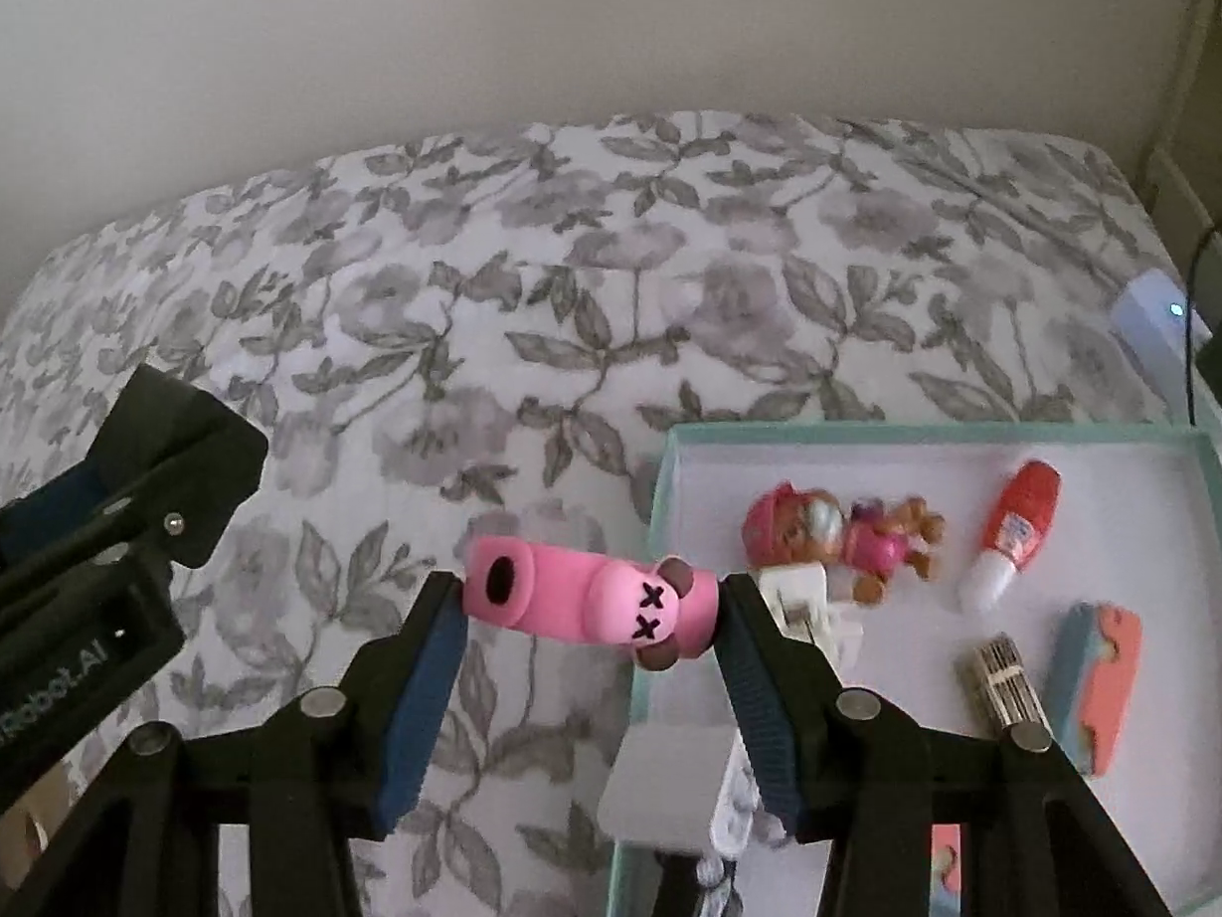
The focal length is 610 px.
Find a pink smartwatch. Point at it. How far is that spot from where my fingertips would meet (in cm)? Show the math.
Where the fingertips would meet: at (587, 593), depth ≈ 12.9 cm
Pink smartwatch: at (558, 593), depth ≈ 9.7 cm
Ahead = object depth - fingertip depth = 9.7 - 12.9 = -3.2 cm
Right of the fingertips ≈ -0.5 cm
Down from the fingertips ≈ -0.9 cm
Total distance = sqrt(ahead^2 + right^2 + down^2) = sqrt((-3.2)^2 + (-0.5)^2 + (-0.9)^2) = 3.4 cm
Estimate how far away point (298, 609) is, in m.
0.274
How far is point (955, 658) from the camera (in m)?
0.202
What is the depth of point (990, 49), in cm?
34.0
